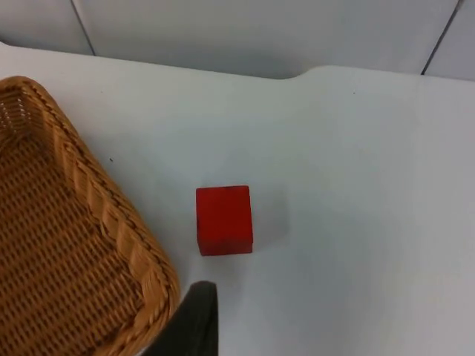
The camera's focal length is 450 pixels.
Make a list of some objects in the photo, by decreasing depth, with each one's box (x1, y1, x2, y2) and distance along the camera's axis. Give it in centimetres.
brown wicker basket: [0, 77, 180, 356]; 40.9 cm
red cube: [196, 185, 253, 256]; 38.5 cm

